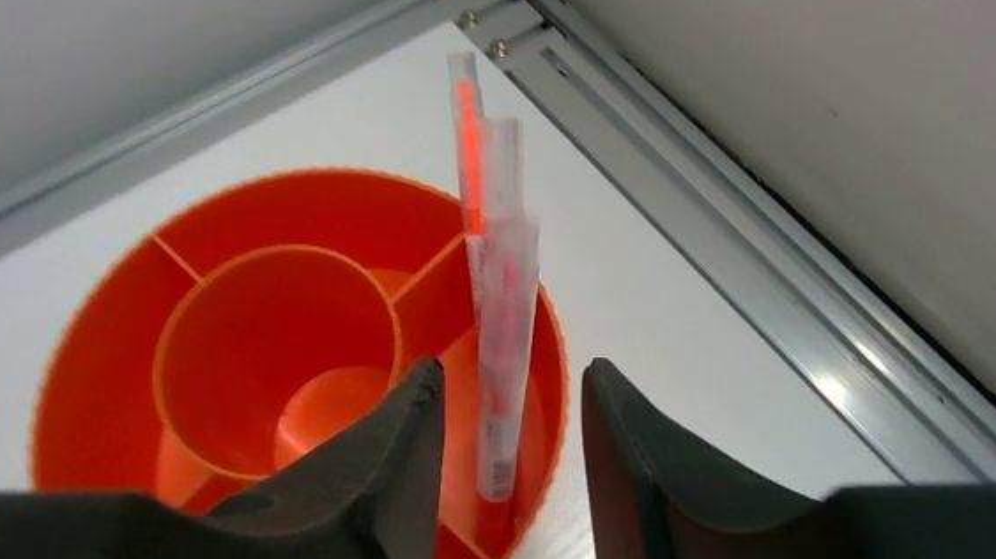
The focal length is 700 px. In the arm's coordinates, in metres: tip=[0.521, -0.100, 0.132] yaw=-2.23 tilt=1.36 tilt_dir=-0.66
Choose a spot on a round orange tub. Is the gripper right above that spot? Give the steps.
Round orange tub: at (287, 209)
Spot straight below the gripper: (519, 437)
Error right in the image ~ -0.077 m
Error up in the image ~ 0.078 m
Image right, in the arm's axes = (cos(yaw), sin(yaw)) = (cos(-2.23), sin(-2.23)) = (-0.612, -0.790)
Image up, in the arm's axes = (-sin(yaw), cos(yaw)) = (0.790, -0.612)
Move = error right * image right + error up * image up = -0.077 * (-0.612, -0.790) + 0.078 * (0.790, -0.612) = (0.109, 0.013) m
Target = tip + move = (0.521, -0.100) + (0.109, 0.013) = (0.630, -0.087) m
Length of the move = sqrt(0.109**2 + 0.013**2) = 0.110 m
Lined up (within 0.02 m)? 0.110 >= 0.02, so no
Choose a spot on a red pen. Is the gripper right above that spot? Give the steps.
Red pen: at (501, 282)
Spot straight below the gripper: (519, 437)
Error right in the image ~ -0.004 m
Error up in the image ~ 0.040 m
Image right, in the arm's axes = (cos(yaw), sin(yaw)) = (cos(-2.23), sin(-2.23)) = (-0.612, -0.790)
Image up, in the arm's axes = (-sin(yaw), cos(yaw)) = (0.790, -0.612)
Move = error right * image right + error up * image up = -0.004 * (-0.612, -0.790) + 0.040 * (0.790, -0.612) = (0.034, -0.021) m
Target = tip + move = (0.521, -0.100) + (0.034, -0.021) = (0.555, -0.121) m
Length of the move = sqrt(0.034**2 + (-0.021)**2) = 0.040 m
Lined up (within 0.02 m)? 0.040 >= 0.02, so no
